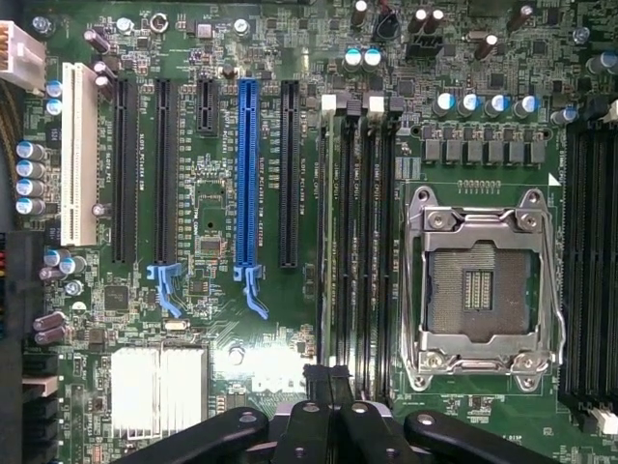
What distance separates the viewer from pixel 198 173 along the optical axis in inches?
7.54

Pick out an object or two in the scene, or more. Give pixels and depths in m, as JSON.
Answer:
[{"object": "empty processor socket", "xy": [478, 289], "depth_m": 0.190}]

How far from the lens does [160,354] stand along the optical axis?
18.7 centimetres

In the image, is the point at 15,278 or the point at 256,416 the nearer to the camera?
the point at 256,416

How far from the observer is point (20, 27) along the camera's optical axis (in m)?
0.190

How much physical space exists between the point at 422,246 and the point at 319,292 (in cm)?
5.6

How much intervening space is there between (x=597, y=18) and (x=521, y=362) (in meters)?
0.177

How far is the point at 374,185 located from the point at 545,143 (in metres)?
0.088

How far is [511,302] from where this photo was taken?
0.624ft

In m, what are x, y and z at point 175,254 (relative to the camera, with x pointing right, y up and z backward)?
(-0.067, -0.009, -0.191)

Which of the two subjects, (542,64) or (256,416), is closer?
(256,416)

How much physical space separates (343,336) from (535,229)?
0.110 meters

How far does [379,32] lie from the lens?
0.180 metres

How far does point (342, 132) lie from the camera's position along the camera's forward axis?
0.188 meters

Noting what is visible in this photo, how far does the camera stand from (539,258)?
0.621 ft

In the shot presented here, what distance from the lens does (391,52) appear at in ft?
0.625

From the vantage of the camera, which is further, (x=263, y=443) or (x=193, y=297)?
(x=193, y=297)

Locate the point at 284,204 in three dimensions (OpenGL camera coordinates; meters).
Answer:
(-0.012, 0.016, -0.190)
